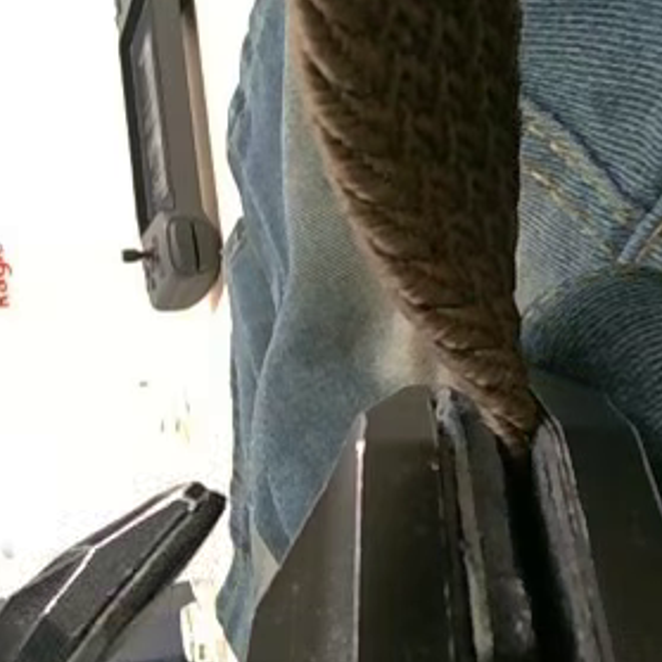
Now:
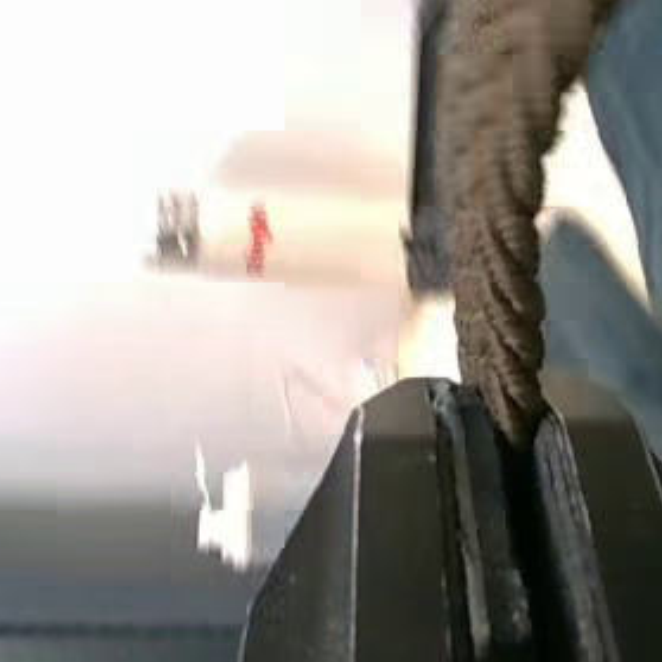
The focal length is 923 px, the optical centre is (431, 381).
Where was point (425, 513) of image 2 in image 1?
on the gripper
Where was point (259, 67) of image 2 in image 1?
out of view
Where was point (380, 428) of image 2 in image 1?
on the gripper
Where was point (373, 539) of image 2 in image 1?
on the gripper
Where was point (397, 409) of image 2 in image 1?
on the gripper
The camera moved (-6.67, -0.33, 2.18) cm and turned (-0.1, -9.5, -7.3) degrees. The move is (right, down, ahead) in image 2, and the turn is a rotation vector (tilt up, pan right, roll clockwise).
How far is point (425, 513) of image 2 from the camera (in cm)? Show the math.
In image 1: it moves with the camera, so can't triangulate
Estimated depth ≈ 6.7 cm
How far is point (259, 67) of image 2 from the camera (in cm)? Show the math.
In image 1: out of view, so can't triangulate
Estimated depth ≈ 65.2 cm
